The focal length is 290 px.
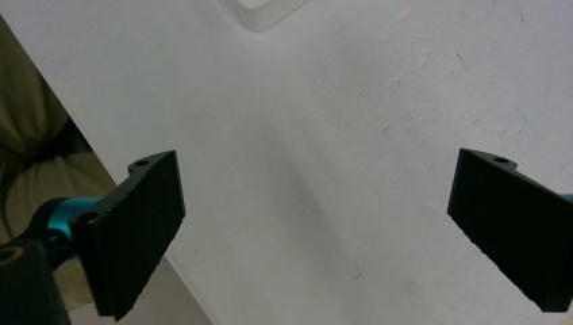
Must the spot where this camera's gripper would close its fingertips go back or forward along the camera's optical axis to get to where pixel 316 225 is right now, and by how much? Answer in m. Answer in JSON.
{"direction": "forward", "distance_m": 0.081}

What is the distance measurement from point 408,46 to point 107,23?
0.202 meters

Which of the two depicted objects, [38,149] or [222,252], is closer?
[222,252]

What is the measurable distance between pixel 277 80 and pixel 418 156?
0.346ft

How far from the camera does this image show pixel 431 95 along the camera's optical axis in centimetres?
19.4

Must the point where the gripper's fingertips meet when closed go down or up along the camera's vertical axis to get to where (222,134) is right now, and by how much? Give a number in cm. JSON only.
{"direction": "up", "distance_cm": 2.5}

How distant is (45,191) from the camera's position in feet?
1.073

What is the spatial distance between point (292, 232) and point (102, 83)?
0.161 m

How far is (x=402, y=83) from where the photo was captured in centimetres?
19.4

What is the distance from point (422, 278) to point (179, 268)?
0.529 ft

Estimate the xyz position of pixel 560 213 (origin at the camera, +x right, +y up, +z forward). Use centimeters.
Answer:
(5.9, -1.1, 6.3)

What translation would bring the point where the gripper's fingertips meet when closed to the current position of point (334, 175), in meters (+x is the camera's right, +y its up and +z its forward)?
(0.023, -0.002, 0.081)

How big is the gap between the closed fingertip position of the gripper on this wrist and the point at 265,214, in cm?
8.9

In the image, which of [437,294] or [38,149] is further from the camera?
[38,149]

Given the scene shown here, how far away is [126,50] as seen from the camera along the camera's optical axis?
0.196 meters

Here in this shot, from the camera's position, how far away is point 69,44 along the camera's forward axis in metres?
0.195

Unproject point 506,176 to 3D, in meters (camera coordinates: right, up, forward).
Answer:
(0.058, -0.004, 0.077)

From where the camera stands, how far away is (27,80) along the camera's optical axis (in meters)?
0.327

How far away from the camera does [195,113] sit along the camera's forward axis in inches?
7.66

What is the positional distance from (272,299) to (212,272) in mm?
43

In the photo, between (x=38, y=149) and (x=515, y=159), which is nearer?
(x=515, y=159)

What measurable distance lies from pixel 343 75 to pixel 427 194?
0.315 ft

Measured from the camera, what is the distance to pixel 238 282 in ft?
0.635

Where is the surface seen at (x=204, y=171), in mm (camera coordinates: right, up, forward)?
(-54, -6, 194)

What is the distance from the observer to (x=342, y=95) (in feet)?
0.637
